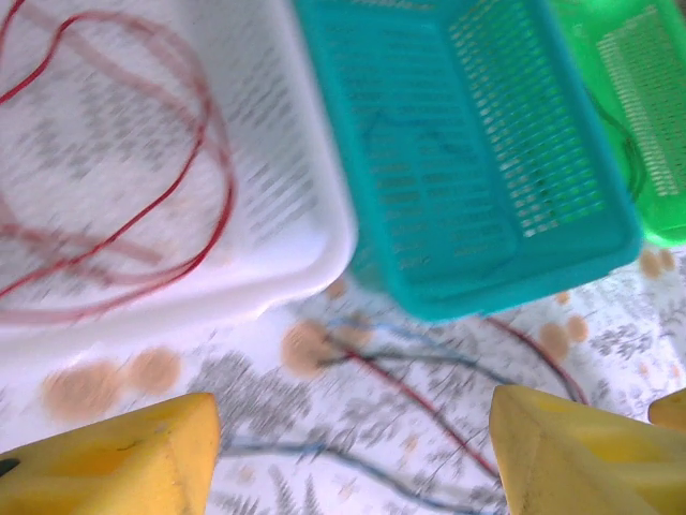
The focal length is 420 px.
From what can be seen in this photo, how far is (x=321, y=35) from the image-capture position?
0.27 metres

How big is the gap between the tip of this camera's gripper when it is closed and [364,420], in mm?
241

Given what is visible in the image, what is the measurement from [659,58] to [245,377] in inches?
25.17

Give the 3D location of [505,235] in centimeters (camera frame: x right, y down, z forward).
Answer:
(16.2, -2.3, 42.5)

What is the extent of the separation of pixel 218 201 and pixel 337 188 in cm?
11.4

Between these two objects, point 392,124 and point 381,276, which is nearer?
point 381,276

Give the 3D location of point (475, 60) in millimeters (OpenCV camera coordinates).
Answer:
(138, -212, 446)

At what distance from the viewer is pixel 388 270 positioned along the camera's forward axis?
0.24m

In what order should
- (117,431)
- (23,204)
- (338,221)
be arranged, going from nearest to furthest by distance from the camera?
(117,431), (338,221), (23,204)

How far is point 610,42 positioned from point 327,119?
54.8 centimetres

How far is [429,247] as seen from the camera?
38.4 cm

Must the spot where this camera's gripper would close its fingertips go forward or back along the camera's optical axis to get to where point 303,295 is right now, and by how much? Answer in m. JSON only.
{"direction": "forward", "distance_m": 0.122}

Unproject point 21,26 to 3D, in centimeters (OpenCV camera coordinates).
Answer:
(-22.5, -16.0, 28.7)

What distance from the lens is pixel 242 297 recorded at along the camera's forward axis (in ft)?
0.65

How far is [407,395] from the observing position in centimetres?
33.8

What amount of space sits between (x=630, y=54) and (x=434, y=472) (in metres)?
0.60

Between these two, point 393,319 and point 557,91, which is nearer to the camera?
point 393,319

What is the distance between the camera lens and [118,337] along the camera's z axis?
17.4 centimetres

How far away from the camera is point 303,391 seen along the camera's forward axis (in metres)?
0.30

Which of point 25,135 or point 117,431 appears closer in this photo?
point 117,431

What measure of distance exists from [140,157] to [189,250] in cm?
7.6

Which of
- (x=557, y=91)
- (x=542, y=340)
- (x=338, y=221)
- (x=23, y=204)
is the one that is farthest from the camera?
(x=542, y=340)

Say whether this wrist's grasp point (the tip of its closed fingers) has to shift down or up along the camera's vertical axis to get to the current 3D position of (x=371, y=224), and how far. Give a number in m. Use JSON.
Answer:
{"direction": "up", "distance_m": 0.054}

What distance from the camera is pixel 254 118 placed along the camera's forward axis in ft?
0.94

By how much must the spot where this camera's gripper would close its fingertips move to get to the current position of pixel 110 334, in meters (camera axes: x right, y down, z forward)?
(-0.101, -0.003, 0.080)

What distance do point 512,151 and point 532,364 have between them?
213 millimetres

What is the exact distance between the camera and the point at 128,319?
0.18 metres
